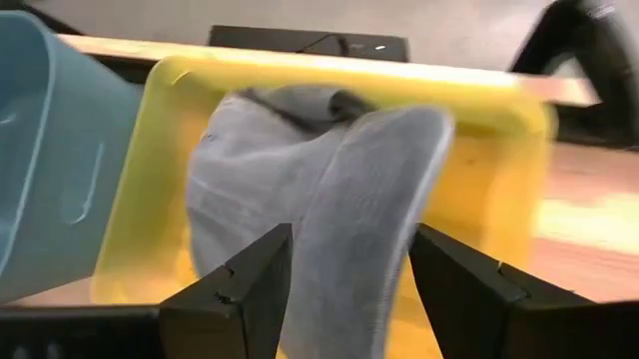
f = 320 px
From the camera, how far is the spot at x=285, y=159 (centimetres)? 18.4 cm or so.
Depth estimate for the spot at x=17, y=235, please. Use centimetres. Around 17.6 cm.
Which is closer: the spot at x=233, y=191, the spot at x=36, y=63? The spot at x=233, y=191, it seems.
